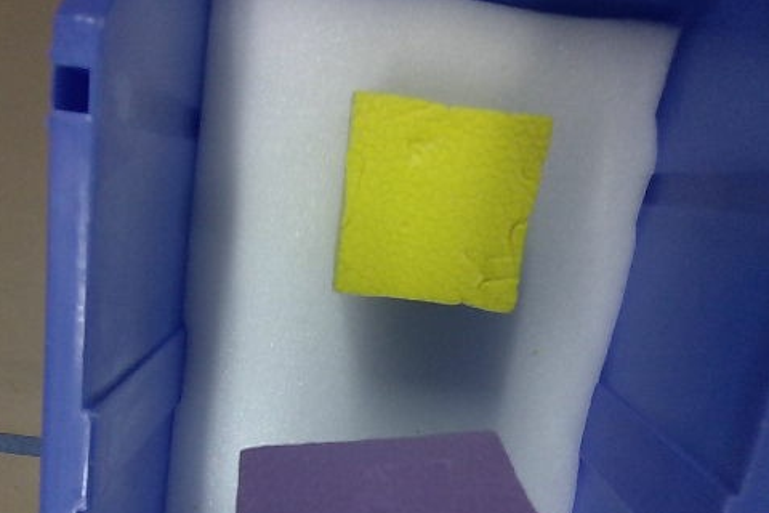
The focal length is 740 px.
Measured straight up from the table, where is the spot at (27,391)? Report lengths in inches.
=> 0 inches.
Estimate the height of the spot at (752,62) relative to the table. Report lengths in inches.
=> 3 inches.
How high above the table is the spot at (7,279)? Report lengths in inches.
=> 0 inches.
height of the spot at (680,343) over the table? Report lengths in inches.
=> 3 inches.
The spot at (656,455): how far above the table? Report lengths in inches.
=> 4 inches.
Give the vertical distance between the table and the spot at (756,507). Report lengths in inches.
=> 5 inches.
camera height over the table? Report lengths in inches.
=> 13 inches.
